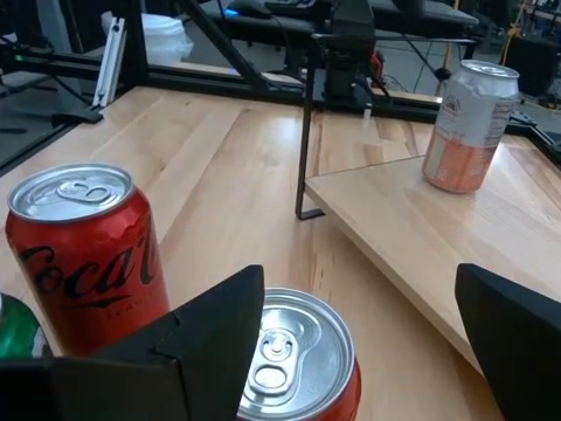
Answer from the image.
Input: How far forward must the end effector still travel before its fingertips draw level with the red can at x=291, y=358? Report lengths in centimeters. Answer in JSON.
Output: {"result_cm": 0.7}
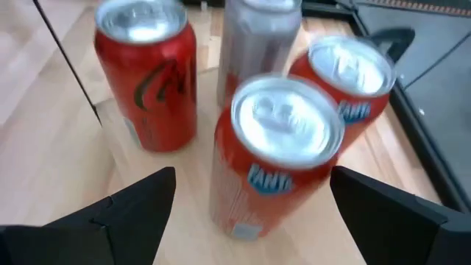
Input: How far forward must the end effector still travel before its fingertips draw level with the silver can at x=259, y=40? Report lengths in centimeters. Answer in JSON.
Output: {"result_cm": 10.2}
